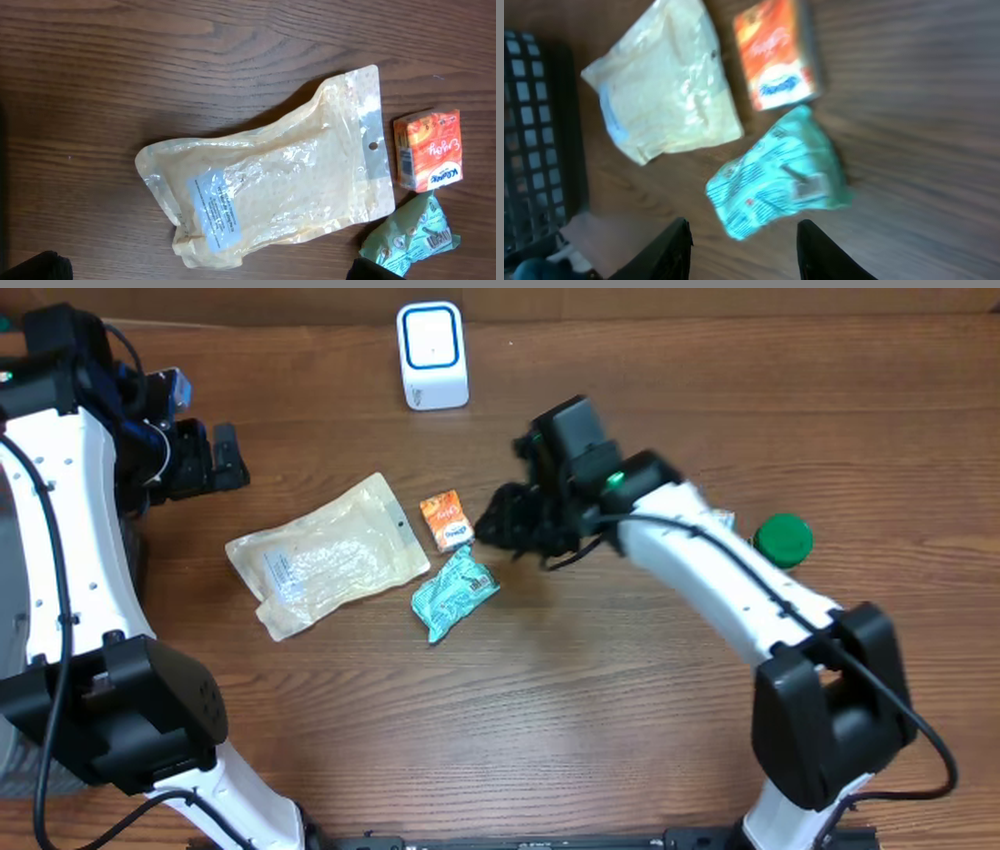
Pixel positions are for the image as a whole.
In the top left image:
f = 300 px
(1) Can u tell how long the small orange packet near (429, 149) is
Options: 157 mm | 80 mm | 21 mm | 40 mm
Solution: 80 mm
(2) How far is the small orange packet near (429, 149) from me, looking through this camera?
Options: 283 mm | 197 mm
Solution: 283 mm
(3) Compute the depth of the crumpled teal packet near (409, 238) in camera coordinates.
Options: 500 mm | 104 mm | 175 mm | 296 mm
Solution: 296 mm
(4) need distance the small orange packet near (429, 149) to the crumpled teal packet near (409, 238)
Options: 90 mm | 32 mm | 54 mm
Solution: 90 mm
